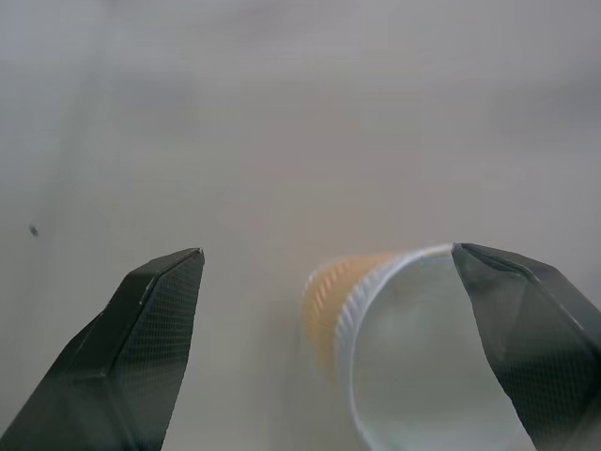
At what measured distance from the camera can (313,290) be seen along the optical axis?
0.551 ft

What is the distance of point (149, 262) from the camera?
83 millimetres

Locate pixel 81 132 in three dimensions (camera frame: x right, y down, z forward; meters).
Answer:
(-0.093, -0.040, 0.159)

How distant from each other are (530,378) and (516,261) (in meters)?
0.023

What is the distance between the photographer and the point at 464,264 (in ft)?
0.311

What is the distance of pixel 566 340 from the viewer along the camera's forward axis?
62 millimetres

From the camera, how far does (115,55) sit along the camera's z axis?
0.534ft

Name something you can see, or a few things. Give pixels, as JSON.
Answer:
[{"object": "cup", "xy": [329, 292]}]

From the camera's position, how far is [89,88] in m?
0.160

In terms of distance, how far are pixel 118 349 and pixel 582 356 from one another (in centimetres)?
7.5

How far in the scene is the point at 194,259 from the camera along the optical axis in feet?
0.315

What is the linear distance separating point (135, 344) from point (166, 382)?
1.6cm

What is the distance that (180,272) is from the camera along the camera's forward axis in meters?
0.085

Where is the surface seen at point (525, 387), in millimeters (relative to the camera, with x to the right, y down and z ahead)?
(46, 32, 73)

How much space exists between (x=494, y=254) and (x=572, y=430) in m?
0.037
